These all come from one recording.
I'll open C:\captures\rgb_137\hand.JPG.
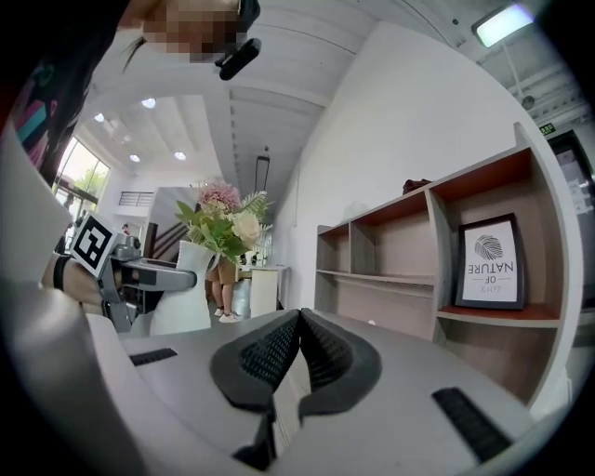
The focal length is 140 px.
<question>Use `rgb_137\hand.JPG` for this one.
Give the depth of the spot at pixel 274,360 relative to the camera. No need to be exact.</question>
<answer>3 inches</answer>
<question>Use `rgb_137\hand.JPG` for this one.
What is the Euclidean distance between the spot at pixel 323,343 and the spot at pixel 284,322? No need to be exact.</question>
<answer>1 inch</answer>
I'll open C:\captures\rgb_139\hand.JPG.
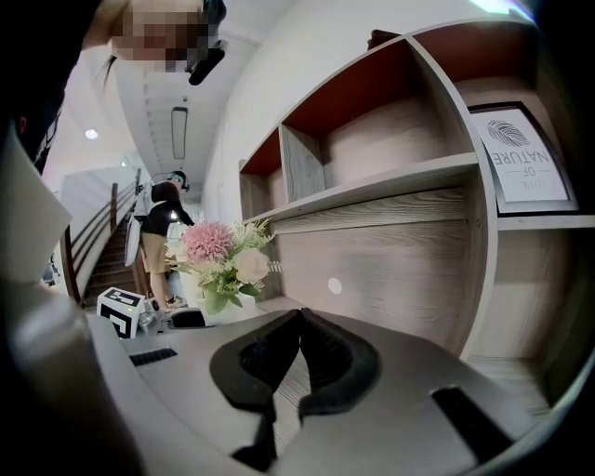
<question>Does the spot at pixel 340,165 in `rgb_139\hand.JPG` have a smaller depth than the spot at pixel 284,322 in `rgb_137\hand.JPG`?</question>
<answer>no</answer>
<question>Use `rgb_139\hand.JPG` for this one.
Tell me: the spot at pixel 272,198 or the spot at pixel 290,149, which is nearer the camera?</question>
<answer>the spot at pixel 290,149</answer>
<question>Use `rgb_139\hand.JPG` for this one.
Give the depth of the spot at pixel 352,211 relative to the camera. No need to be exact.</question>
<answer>12 inches</answer>
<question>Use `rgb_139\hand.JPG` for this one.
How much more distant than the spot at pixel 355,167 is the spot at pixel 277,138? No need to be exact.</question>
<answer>2 inches</answer>
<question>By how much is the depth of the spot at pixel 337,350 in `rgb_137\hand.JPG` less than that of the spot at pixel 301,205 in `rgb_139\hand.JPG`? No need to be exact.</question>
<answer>8 inches</answer>
